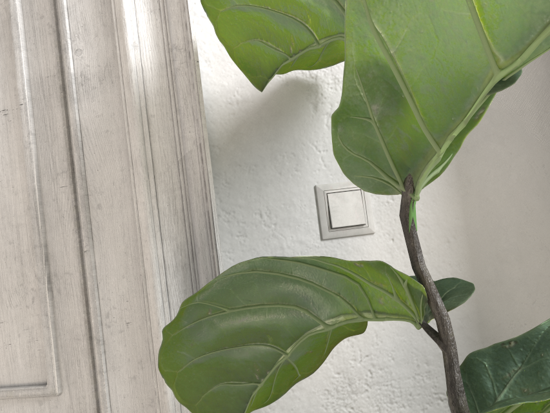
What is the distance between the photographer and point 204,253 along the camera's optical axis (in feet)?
2.54

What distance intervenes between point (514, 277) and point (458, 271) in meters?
0.09

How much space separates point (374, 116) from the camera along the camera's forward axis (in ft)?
1.50

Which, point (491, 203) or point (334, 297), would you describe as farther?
point (491, 203)

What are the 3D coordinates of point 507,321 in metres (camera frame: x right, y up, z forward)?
(0.35, -0.17, 0.86)

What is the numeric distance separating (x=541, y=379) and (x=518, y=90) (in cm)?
57

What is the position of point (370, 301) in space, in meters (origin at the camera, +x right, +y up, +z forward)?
(0.09, -0.09, 0.51)

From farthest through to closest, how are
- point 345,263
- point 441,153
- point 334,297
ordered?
1. point 334,297
2. point 345,263
3. point 441,153

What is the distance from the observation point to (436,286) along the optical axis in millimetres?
502

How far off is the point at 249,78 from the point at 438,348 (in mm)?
474

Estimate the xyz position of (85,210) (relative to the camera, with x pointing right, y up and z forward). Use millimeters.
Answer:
(-272, -6, 821)

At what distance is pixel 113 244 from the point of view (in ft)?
2.67

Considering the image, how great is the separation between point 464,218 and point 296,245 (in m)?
0.26

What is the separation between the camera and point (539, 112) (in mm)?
890

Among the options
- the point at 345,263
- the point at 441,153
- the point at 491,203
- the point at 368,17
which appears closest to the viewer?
the point at 368,17

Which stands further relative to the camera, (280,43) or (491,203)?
(491,203)

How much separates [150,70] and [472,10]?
1.80ft

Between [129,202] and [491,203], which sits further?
[491,203]

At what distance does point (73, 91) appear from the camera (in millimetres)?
831

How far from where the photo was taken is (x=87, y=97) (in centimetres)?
83

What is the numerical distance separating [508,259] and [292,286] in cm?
44

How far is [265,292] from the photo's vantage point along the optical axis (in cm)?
59

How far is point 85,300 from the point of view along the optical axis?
0.84 meters
